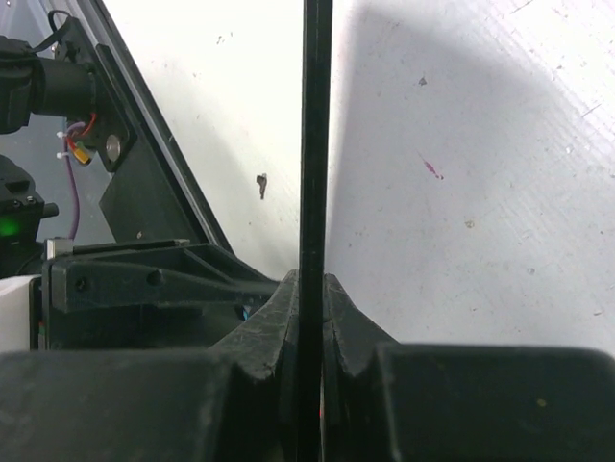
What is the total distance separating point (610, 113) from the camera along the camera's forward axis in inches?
8.01

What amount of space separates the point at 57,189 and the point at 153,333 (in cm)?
48.8

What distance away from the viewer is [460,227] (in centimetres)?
25.7

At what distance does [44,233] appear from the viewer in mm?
660

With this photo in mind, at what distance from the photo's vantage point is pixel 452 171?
25.6 centimetres

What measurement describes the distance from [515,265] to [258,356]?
20.9 cm

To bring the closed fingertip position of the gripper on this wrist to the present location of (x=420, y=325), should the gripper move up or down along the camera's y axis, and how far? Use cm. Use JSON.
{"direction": "down", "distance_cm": 4.6}

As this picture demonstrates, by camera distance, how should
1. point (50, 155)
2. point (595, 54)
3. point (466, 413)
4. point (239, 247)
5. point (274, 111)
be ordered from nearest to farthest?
point (466, 413)
point (595, 54)
point (274, 111)
point (239, 247)
point (50, 155)

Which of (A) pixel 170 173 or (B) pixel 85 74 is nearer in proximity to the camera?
(A) pixel 170 173

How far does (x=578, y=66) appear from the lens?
21.0 cm

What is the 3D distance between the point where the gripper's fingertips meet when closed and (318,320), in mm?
54

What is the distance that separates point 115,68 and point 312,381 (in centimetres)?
49.8

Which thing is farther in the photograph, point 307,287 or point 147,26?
point 147,26

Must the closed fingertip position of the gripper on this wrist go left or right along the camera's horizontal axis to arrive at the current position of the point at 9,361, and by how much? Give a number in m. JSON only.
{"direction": "left", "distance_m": 0.025}

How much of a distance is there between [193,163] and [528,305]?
317 millimetres

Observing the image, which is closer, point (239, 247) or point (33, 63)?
point (239, 247)

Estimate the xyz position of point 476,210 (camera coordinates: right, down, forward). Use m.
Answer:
(0.102, -0.012, 0.249)

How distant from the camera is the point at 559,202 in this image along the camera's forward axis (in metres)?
0.221

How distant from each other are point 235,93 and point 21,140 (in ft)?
1.671

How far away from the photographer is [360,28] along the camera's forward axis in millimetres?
283

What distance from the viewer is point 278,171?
1.130ft

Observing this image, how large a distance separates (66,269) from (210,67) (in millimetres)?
257

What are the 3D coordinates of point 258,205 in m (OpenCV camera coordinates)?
(-0.042, -0.022, 0.364)

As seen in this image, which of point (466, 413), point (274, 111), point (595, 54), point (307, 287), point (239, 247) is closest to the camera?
point (466, 413)

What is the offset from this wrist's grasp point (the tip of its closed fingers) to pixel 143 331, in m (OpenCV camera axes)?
(-0.090, 0.037, 0.080)

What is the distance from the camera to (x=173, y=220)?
1.447 feet

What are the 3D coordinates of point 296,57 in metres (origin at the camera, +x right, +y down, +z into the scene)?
(-0.008, -0.133, 0.320)
